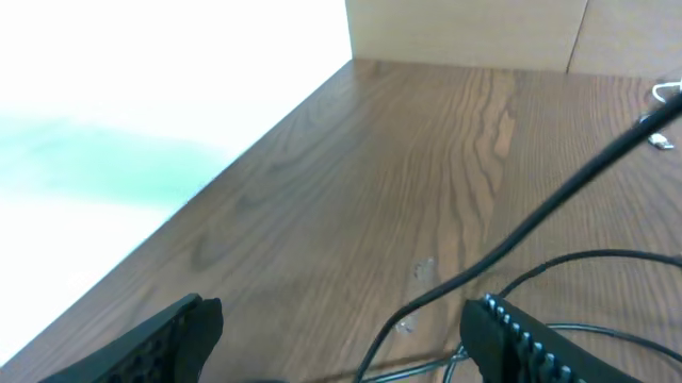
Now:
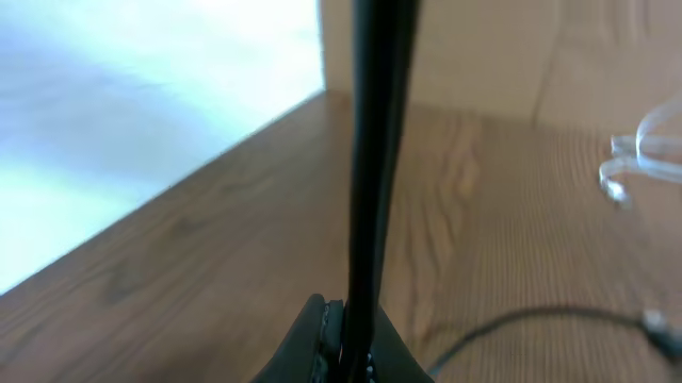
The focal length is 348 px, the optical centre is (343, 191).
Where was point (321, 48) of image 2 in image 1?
[346, 16]
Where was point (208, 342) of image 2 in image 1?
[289, 297]
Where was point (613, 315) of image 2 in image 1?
[652, 255]
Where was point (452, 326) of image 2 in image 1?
[500, 272]
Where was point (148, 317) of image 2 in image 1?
[234, 280]
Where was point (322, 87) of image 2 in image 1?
[351, 58]
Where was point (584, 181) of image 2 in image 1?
[622, 129]
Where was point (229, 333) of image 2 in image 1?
[305, 289]
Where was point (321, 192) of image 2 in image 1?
[365, 160]
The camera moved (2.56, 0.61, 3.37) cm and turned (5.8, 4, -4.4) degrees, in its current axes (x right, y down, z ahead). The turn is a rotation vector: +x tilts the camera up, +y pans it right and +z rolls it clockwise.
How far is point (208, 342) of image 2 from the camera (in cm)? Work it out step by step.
Match in image 1: (289, 297)
Lens distortion: small
Corrected for the turn = (289, 297) rotated by (-5.8, -4, 4.4) degrees = (251, 333)
Shift in x = 251 - 208 = 43 px
Pixels from centre = 251 - 343 = -92 px
Depth = (focal length * move right - pixels from centre * move ahead) / shift = (348 * 2.56 - (-92) * 3.37) / 43 = (890.88 - (-310.04)) / 43 = 1200.92 / 43 = 27.9 cm
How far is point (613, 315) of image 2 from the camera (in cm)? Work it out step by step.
Match in image 1: (652, 255)
Lens distortion: small
Corrected for the turn = (652, 255) rotated by (-5.8, -4, 4.4) degrees = (612, 310)
Shift in y = 310 - 315 = -5 px, too small to triangulate
Estimated depth ≈ 28.4 cm
